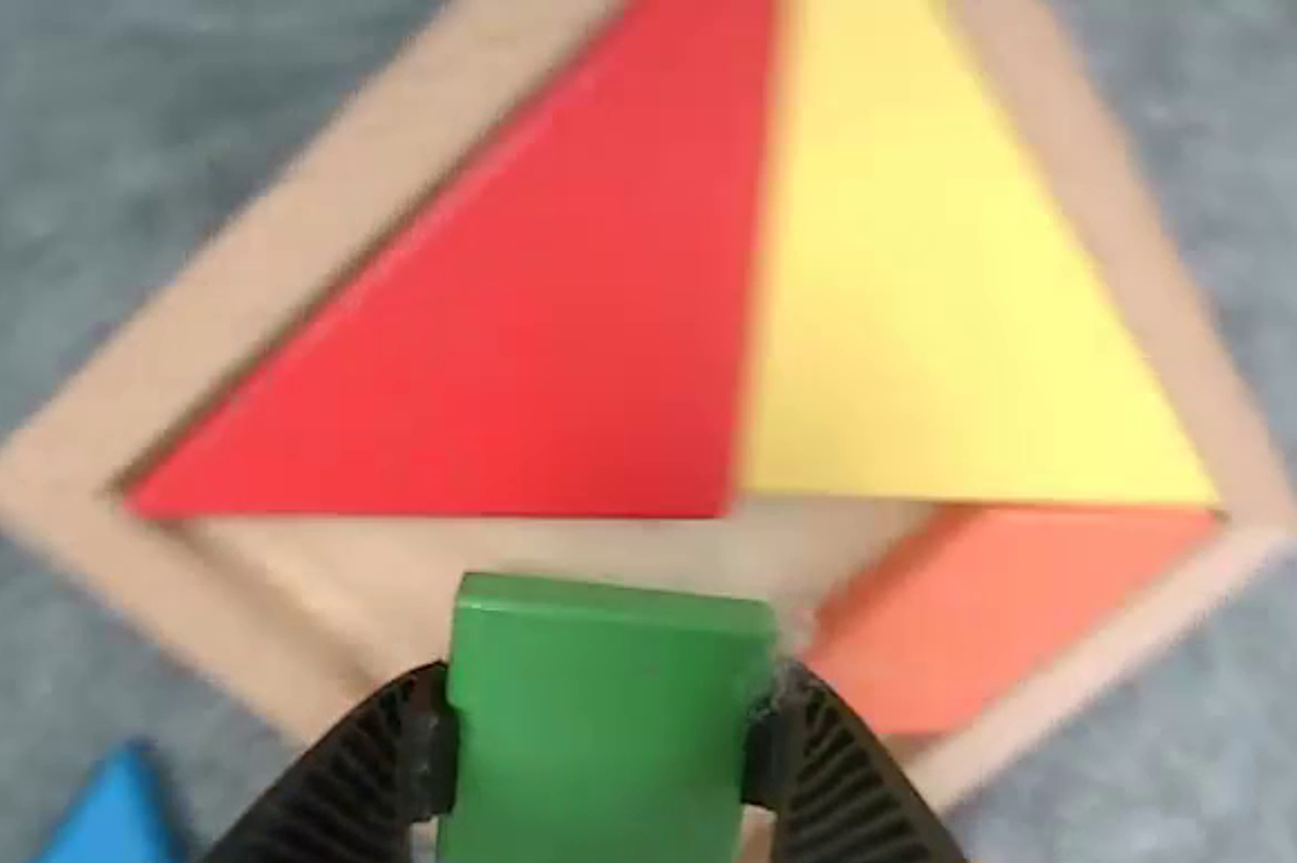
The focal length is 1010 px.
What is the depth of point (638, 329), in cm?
11.8
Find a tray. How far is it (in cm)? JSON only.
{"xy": [77, 479], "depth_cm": 11.3}
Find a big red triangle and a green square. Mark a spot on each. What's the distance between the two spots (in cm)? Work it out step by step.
Big red triangle: at (535, 314), depth ≈ 11.5 cm
Green square: at (602, 674), depth ≈ 11.8 cm
Difference in the image plane ≈ 4.2 cm
Depth difference = 11.8 - 11.5 = 0.3 cm
Total distance = √(difference in the image plane² + depth difference²) = √(4.2² + 0.3²) = 4.2 cm
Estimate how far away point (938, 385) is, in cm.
13.3
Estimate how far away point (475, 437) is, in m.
0.120
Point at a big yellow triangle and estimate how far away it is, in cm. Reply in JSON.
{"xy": [938, 291], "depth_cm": 12.8}
